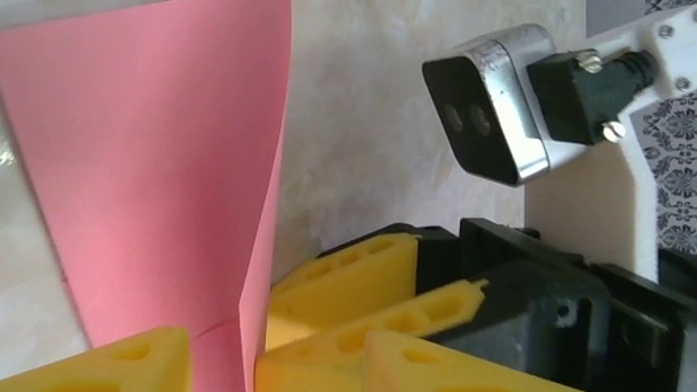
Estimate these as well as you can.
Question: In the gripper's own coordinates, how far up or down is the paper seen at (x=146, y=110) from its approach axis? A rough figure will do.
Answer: Up by 1 inch.

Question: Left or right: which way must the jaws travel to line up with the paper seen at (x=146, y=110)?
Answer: Left.

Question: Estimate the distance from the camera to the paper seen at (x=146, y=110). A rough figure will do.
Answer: Approximately 6 inches.

